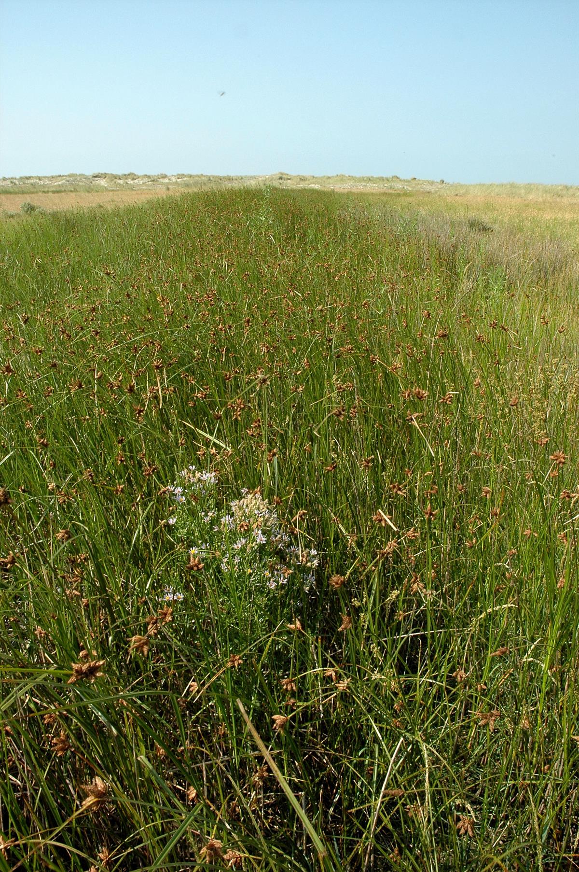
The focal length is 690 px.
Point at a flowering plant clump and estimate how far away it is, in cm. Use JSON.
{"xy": [237, 541], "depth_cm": 152.0}
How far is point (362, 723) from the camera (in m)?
1.391
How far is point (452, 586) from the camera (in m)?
1.743
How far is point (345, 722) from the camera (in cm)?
143.6
